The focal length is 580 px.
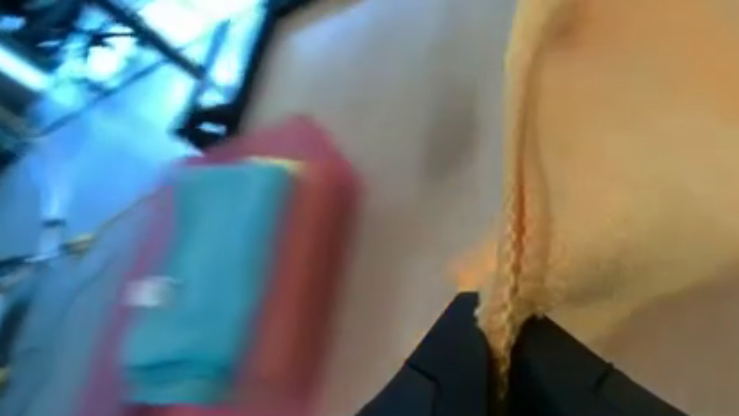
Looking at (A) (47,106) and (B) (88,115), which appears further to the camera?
(A) (47,106)

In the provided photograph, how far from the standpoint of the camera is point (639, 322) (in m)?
0.268

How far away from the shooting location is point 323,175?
42.3 centimetres

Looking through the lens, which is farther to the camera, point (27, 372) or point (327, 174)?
point (27, 372)

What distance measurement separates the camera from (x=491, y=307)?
0.297 ft

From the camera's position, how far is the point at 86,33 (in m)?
4.269

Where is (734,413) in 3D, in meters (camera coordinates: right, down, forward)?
(0.153, 0.086, 0.223)

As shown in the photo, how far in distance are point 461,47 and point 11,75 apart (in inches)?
195.78

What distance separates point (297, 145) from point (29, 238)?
376.2 centimetres

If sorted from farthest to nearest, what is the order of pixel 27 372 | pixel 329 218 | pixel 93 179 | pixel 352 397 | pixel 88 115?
pixel 88 115, pixel 93 179, pixel 27 372, pixel 329 218, pixel 352 397

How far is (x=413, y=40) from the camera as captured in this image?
0.518 meters

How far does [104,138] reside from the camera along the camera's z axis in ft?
12.202

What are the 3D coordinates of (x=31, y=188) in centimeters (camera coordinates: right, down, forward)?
(-221.8, -12.5, 407.7)

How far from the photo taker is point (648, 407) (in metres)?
0.061

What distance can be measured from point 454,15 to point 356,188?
17.8cm

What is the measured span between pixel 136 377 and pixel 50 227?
3.564 metres

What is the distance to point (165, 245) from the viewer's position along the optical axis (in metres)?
0.417

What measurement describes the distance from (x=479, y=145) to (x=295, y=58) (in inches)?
12.33

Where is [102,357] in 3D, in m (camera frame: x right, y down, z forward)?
(-0.203, 0.116, 0.463)

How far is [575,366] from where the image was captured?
0.236ft

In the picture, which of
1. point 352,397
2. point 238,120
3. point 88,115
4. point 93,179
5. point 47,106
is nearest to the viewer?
point 352,397

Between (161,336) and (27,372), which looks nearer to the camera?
(161,336)

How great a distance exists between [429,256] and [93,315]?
265.3 cm
